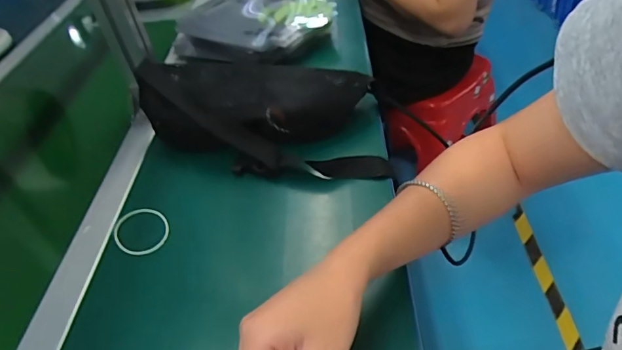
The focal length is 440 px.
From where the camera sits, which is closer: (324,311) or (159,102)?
(324,311)

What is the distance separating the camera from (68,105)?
83.8 cm

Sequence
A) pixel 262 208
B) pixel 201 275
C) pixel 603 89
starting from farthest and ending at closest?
1. pixel 262 208
2. pixel 201 275
3. pixel 603 89

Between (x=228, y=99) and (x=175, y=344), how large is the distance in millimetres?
274

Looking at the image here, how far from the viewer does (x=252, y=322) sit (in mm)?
272

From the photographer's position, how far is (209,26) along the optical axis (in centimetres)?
67.0

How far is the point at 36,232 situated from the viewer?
0.739 m

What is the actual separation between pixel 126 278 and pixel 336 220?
0.203 metres

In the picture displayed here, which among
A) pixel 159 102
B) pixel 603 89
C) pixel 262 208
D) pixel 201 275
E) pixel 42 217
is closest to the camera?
pixel 603 89

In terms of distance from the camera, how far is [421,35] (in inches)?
35.64

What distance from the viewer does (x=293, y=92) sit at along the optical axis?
50.8cm

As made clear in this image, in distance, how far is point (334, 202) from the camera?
444 mm

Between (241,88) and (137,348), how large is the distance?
0.968 feet

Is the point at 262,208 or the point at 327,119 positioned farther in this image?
the point at 327,119

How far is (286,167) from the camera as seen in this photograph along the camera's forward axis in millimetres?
477

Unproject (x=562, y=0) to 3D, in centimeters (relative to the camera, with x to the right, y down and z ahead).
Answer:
(106.2, -73.6, 184.5)

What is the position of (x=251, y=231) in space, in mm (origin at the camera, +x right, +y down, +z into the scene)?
(-59, 55, 429)

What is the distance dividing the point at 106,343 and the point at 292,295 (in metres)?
0.185

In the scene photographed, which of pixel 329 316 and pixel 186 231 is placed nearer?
pixel 329 316

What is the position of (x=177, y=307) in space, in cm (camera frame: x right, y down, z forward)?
(-11.6, 11.5, 38.0)

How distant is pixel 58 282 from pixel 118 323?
9.1 cm

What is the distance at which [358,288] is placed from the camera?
288mm

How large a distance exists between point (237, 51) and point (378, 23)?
381mm
